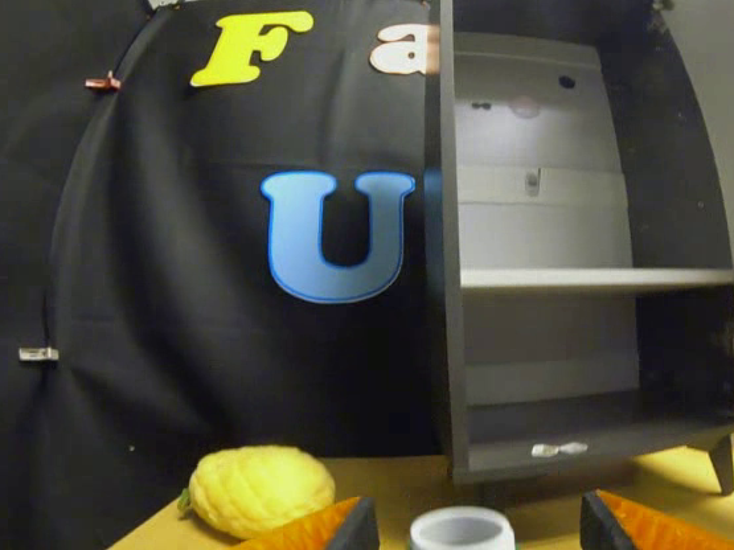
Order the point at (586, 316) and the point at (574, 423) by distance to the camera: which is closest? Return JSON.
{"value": "point at (574, 423)"}
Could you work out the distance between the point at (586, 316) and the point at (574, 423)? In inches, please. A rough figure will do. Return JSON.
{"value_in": 10}
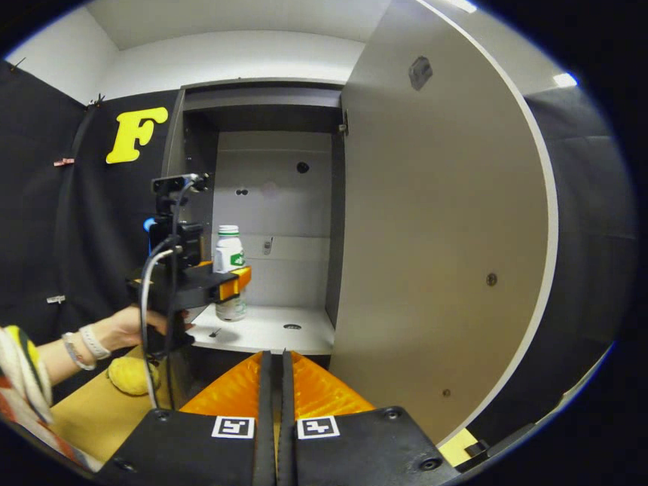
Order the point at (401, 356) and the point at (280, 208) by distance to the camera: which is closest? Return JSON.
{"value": "point at (401, 356)"}
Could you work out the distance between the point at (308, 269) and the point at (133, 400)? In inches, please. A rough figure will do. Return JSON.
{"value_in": 28}
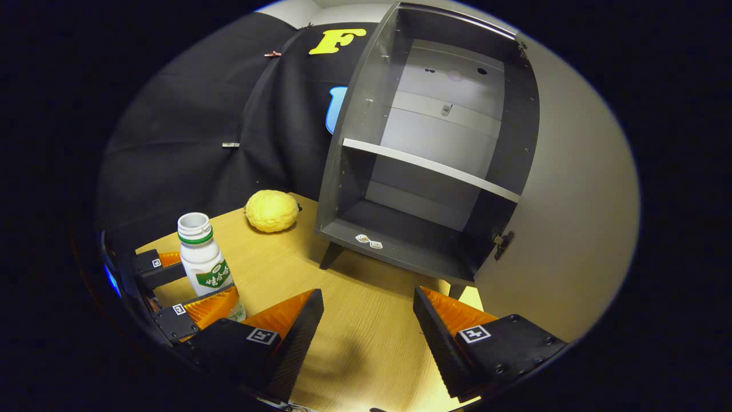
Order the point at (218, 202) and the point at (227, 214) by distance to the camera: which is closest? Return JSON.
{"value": "point at (227, 214)"}
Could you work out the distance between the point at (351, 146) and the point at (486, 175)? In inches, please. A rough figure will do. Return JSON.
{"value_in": 16}
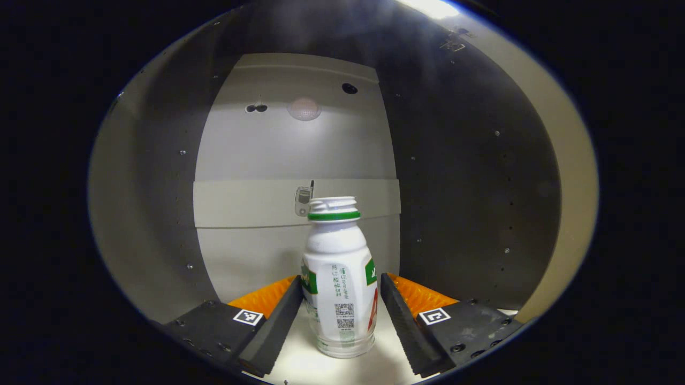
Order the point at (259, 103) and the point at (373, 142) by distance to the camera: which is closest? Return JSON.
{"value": "point at (259, 103)"}
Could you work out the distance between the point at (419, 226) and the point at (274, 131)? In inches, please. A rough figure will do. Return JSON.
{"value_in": 12}
